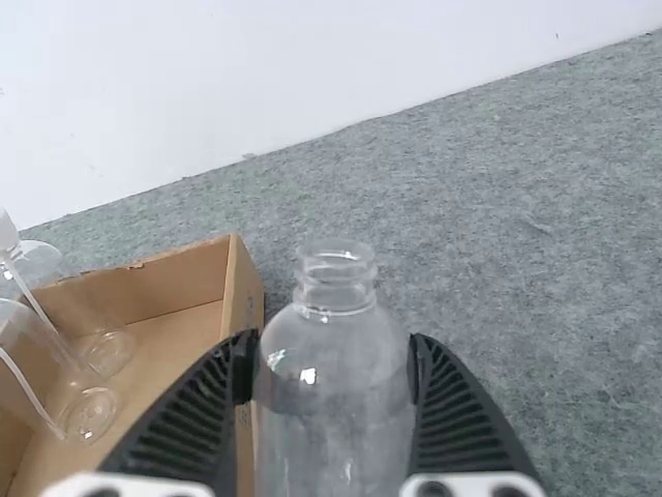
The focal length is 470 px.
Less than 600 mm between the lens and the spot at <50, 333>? Yes.
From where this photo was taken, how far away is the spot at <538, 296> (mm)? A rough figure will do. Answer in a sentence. The depth of the spot at <538, 296> is 273 mm.
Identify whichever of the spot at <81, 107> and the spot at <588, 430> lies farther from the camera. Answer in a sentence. For the spot at <81, 107> versus the spot at <588, 430>, the deeper object is the spot at <81, 107>.
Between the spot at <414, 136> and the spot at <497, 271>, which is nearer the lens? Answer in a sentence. Checking the spot at <497, 271> against the spot at <414, 136>, the one with less depth is the spot at <497, 271>.
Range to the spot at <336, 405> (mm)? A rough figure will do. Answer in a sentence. From the viewpoint of this photo, the spot at <336, 405> is 114 mm away.
